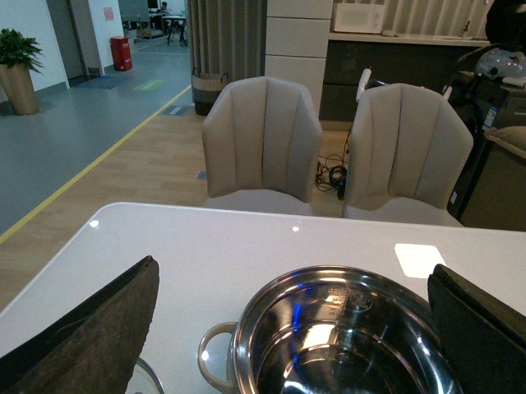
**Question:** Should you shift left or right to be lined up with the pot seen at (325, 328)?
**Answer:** Right, judging by the image.

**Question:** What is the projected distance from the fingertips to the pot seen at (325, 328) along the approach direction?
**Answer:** Approx. 20.3 cm.

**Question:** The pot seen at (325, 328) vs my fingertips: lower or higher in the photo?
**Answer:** In the photo, the pot seen at (325, 328) appears lower than the fingertips.

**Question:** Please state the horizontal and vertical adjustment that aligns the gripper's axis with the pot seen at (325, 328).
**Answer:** You'd move 7.3 cm right and 28.1 cm down.

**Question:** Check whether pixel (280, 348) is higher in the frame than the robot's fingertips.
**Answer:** No.

